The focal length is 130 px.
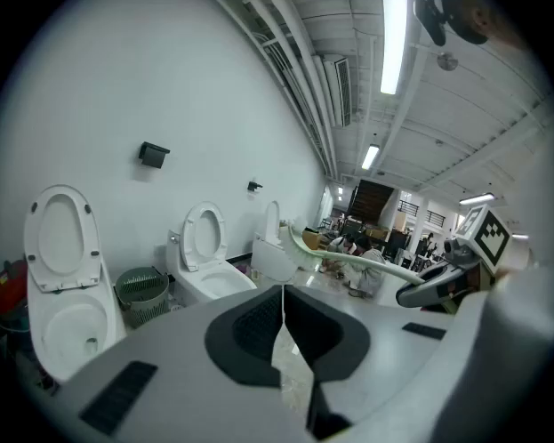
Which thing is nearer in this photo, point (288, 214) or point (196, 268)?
point (196, 268)

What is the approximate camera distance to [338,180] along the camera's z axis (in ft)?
16.411

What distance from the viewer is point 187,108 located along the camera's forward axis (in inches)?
28.37

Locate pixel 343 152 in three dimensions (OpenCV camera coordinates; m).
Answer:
(1.902, -1.982, 3.352)

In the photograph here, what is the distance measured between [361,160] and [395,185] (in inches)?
69.18

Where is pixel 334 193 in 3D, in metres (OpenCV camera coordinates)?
(2.457, -1.197, 5.371)

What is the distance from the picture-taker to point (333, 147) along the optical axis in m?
2.790

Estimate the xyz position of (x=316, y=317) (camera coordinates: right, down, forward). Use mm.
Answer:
(23, 57, 68)

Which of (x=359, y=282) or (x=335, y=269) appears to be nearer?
(x=359, y=282)

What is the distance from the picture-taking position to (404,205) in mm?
3659

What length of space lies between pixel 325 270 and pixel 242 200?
187.2 centimetres

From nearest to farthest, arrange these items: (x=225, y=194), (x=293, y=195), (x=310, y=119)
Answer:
(x=225, y=194)
(x=310, y=119)
(x=293, y=195)

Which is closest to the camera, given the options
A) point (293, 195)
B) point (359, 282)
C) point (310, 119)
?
point (359, 282)

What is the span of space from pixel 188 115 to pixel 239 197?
0.981 metres

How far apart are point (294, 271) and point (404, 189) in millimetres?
4718

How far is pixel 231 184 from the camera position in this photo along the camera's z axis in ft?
4.528

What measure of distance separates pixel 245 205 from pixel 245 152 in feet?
2.116

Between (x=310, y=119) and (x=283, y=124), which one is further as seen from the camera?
(x=310, y=119)

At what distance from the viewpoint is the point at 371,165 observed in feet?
10.515

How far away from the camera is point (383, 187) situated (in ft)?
13.873

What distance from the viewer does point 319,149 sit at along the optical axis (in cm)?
316.4

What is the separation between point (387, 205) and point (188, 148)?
5.883 meters

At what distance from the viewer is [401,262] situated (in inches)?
120.73
